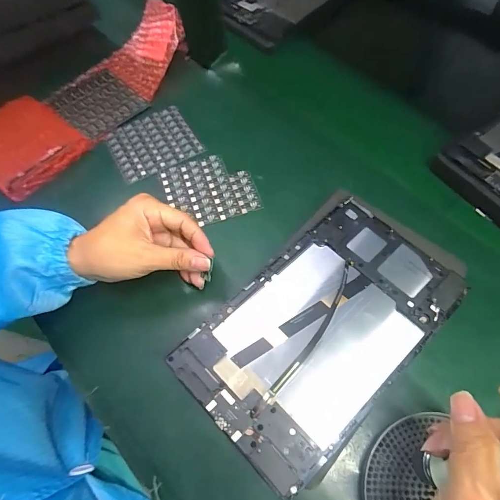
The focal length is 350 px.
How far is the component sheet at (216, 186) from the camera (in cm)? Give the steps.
Opposite edges: (167, 203), (251, 176)
Physical size: about 10.3 cm
Size in the image = sqrt((251 - 167)^2 + (203 - 176)^2) = 88 px
Distance = focal length * physical size / size in the image = 350 * 10.3 / 88 = 41.0 cm
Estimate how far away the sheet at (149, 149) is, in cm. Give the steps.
Opposite edges: (113, 161), (189, 126)
Physical size: about 10.5 cm
Size in the image = sqrt((189 - 113)^2 + (161 - 126)^2) = 84 px
Distance = focal length * physical size / size in the image = 350 * 10.5 / 84 = 43.8 cm
